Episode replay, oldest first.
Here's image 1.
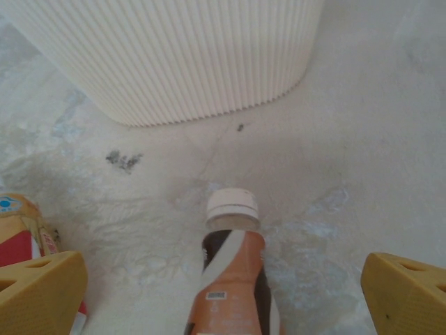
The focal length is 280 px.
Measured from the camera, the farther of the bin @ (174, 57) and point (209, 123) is point (209, 123).
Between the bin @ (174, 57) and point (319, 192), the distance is 13.0 cm.
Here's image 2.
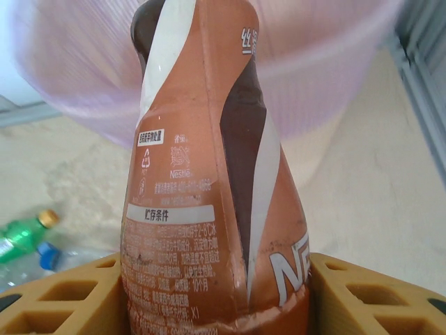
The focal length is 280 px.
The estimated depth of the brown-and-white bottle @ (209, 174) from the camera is 6.0 cm.
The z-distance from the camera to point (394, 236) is 35.8 cm.
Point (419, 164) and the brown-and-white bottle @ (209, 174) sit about 43.0 cm from each other.
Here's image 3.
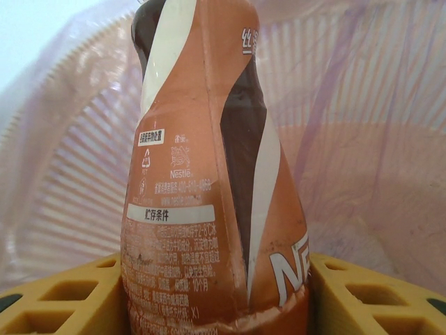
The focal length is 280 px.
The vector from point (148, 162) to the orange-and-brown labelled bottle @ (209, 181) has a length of 1.6 cm.
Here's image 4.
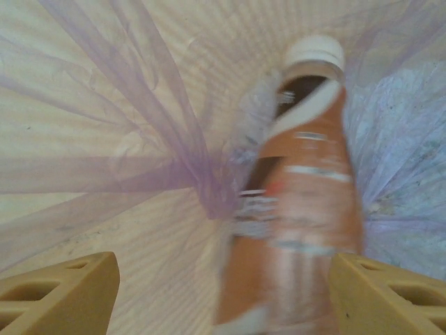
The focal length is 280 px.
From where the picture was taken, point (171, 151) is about 21.5 cm away.
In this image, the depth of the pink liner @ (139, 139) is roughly 22.5 cm.
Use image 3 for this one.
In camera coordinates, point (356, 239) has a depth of 23.3 cm.
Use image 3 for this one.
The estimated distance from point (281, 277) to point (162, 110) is 4.8 cm.
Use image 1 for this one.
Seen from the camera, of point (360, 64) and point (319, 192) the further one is point (360, 64).
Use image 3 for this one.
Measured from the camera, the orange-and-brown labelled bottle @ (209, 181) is 6.0 cm away.
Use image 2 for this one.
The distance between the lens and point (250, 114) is 6.6 cm.
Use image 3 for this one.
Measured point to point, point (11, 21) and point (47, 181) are 27.5 cm apart.
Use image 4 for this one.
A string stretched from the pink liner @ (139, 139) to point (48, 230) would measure 13.8 cm.
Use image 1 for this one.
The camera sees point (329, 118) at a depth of 21.3 cm.
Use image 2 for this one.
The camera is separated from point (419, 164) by 38.4 cm.
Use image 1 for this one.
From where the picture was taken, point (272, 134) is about 21.5 cm away.
